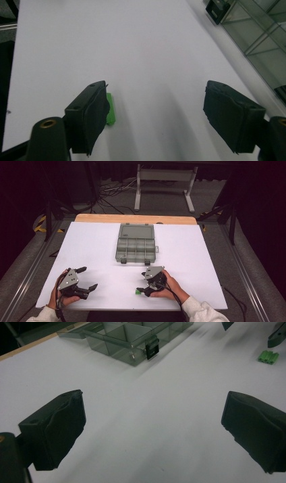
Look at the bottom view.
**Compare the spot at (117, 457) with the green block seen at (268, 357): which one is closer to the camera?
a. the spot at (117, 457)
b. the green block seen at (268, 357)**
a. the spot at (117, 457)

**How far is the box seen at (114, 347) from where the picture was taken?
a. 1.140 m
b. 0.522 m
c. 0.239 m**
c. 0.239 m

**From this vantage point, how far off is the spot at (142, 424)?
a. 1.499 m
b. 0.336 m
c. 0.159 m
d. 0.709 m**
c. 0.159 m

